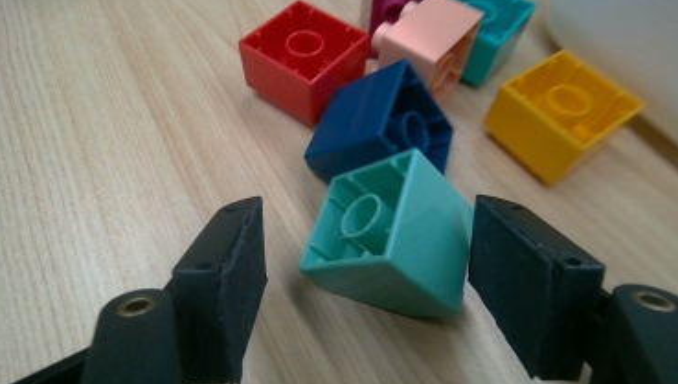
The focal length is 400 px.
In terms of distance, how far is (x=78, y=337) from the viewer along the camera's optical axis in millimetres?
101

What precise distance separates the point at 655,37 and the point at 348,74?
0.318 ft

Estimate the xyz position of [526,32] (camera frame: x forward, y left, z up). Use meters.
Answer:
(0.177, -0.083, 0.071)

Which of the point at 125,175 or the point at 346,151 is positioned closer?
the point at 346,151

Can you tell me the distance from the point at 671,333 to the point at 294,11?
0.443ft

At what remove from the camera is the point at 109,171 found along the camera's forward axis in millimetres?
128

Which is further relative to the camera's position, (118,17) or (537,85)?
(118,17)

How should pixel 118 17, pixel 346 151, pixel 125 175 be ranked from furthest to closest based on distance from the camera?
pixel 118 17 → pixel 125 175 → pixel 346 151

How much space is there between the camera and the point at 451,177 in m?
0.133

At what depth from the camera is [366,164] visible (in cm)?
10.2

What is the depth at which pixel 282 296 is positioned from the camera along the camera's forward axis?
0.110 metres

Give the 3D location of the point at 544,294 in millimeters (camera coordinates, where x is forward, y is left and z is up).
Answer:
(67, -35, -17)

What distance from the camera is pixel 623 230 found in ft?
0.413

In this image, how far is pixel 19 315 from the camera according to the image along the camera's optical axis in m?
0.104

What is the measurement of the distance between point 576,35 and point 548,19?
0.051 feet

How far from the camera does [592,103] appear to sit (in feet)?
0.435

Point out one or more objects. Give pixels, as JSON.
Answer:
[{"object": "teal block", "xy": [388, 237]}]

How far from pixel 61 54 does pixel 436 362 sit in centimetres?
17.6
